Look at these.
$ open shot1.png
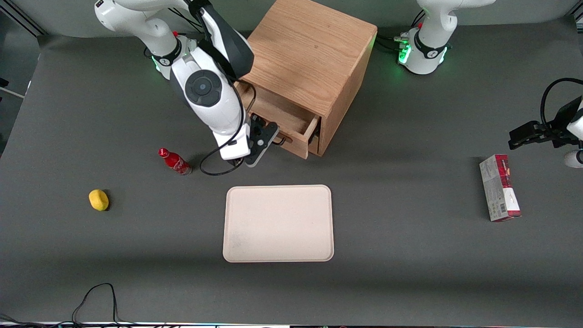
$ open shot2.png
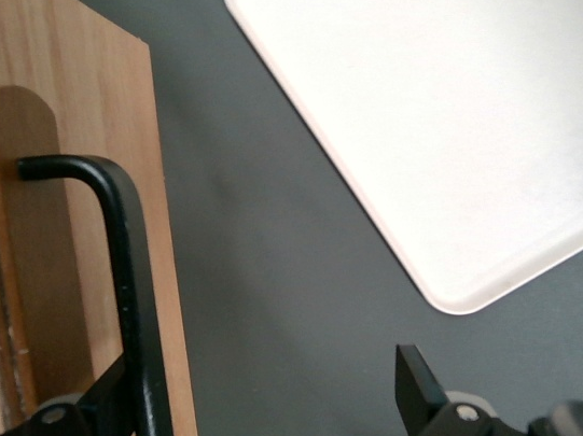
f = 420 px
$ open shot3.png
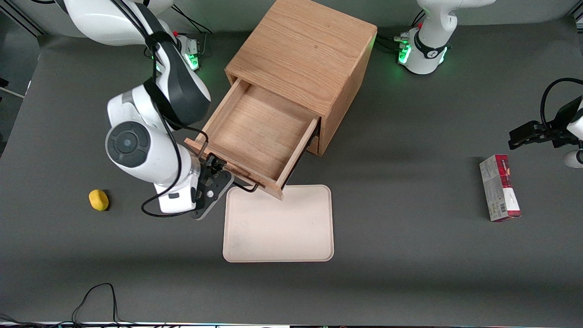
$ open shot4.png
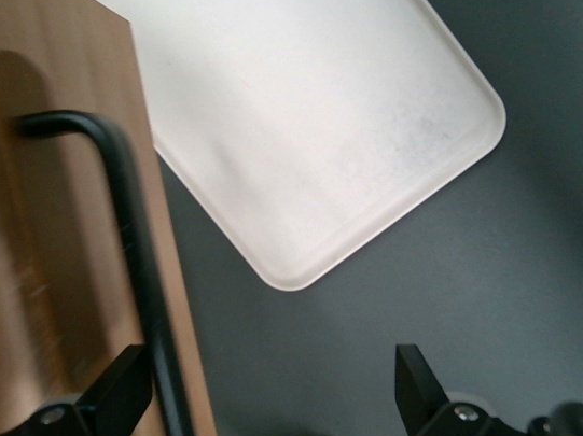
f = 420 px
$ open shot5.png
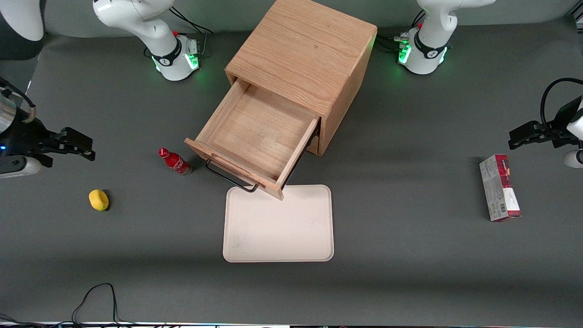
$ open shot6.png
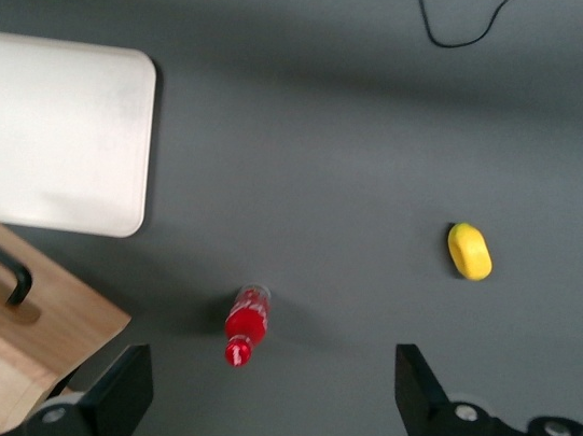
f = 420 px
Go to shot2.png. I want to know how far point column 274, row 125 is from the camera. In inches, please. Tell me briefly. 15.3 inches from the camera.
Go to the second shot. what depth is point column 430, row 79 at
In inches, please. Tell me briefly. Maybe 14.4 inches.
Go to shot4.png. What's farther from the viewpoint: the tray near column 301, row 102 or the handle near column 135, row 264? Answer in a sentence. That's the tray.
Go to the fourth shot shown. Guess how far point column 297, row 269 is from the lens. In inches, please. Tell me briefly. 16.4 inches from the camera.
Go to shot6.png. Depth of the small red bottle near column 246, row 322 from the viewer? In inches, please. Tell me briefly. About 20.1 inches.
